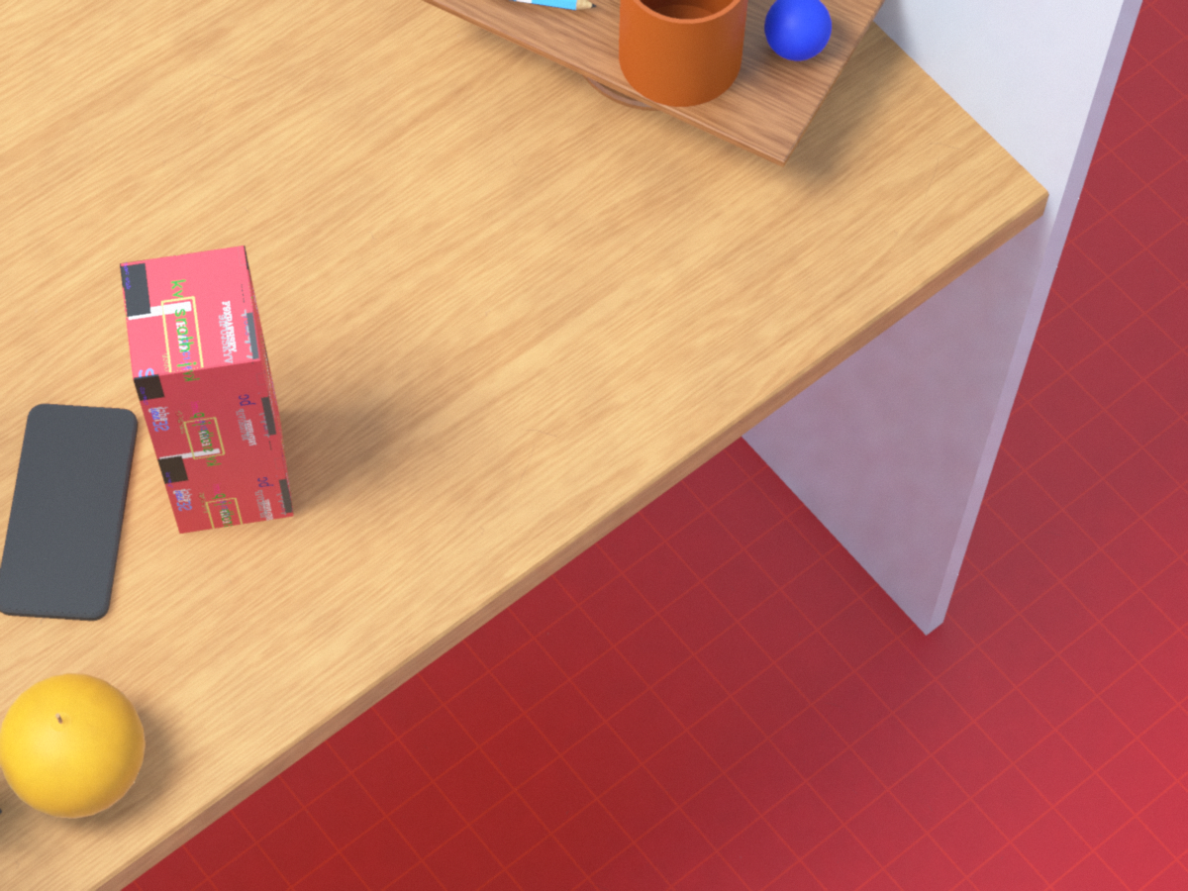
the ball at [797, 28]-to-spot at pixel [905, 465] depth gap: 0.53 m
point-to-point distance the phone at [67, 512]–the spot at pixel [1048, 362]: 1.18 m
the spot at pixel [1048, 362] observed depth: 2.56 m
depth to the phone at [67, 512]: 1.66 m
